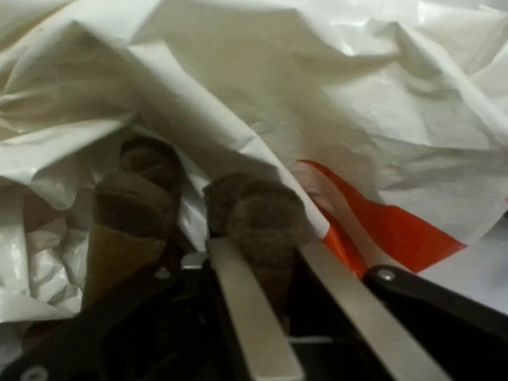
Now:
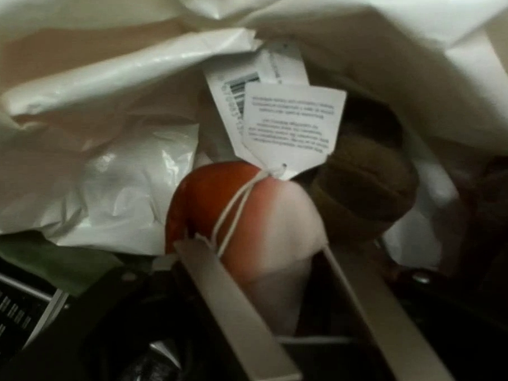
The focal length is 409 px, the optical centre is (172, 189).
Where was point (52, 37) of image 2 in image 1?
out of view
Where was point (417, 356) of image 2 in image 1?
on the gripper
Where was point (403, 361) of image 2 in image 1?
on the gripper
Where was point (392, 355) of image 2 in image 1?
on the gripper
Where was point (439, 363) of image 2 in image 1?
on the gripper
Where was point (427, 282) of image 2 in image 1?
on the gripper
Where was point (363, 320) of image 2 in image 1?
on the gripper
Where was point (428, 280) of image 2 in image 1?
on the gripper
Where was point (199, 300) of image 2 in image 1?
on the gripper
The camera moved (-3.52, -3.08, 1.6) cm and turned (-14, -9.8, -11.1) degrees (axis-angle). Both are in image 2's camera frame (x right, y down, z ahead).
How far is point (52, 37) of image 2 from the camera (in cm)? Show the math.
Match in image 1: out of view, so can't triangulate
Estimated depth ≈ 13.4 cm
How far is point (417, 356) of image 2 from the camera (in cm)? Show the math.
Match in image 1: it moves with the camera, so can't triangulate
Estimated depth ≈ 8.0 cm
